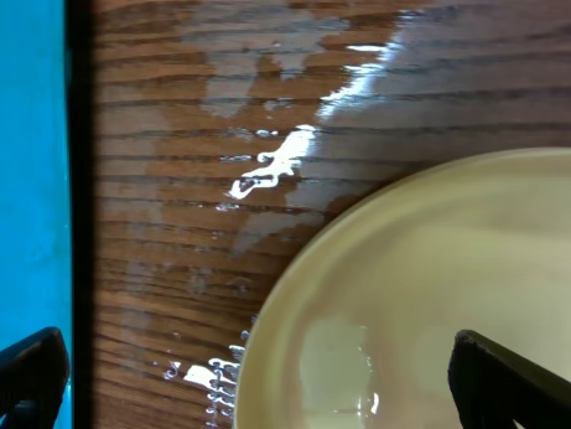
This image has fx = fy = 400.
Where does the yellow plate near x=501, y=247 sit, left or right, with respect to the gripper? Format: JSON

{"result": "right"}

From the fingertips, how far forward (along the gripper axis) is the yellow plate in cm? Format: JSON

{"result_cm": 4.3}

